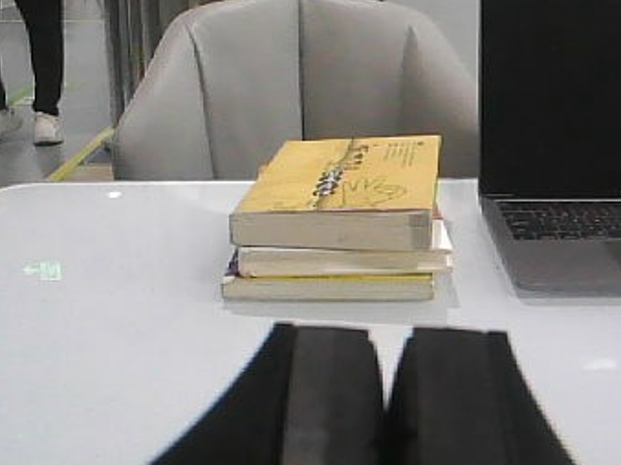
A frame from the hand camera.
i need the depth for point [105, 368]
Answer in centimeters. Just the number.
57
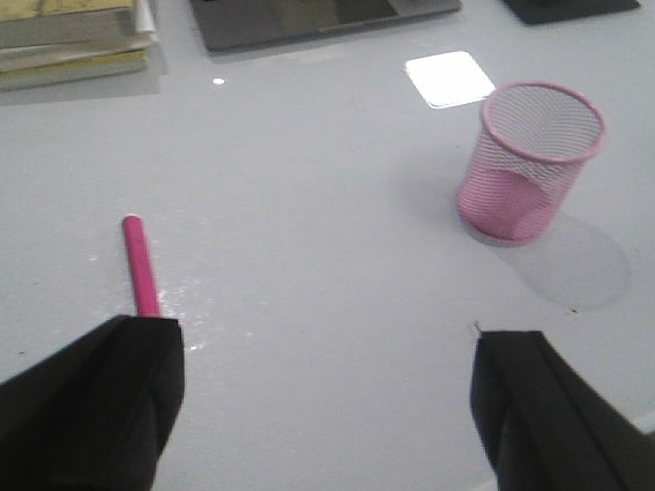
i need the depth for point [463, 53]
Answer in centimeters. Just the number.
62
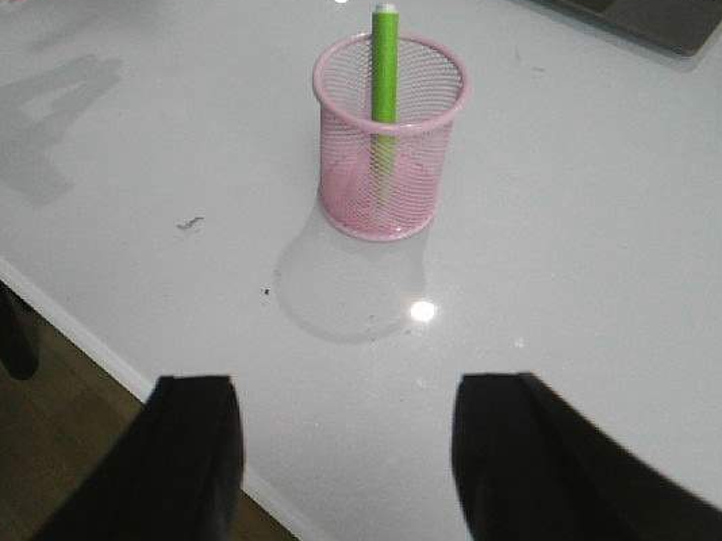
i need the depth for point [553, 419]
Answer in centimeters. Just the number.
10
